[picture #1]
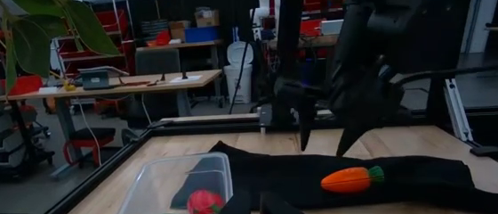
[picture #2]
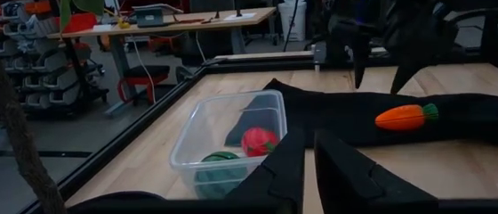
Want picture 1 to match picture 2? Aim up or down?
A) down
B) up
A
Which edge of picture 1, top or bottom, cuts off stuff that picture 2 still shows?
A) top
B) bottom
B
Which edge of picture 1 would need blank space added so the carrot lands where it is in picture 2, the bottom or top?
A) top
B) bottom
B
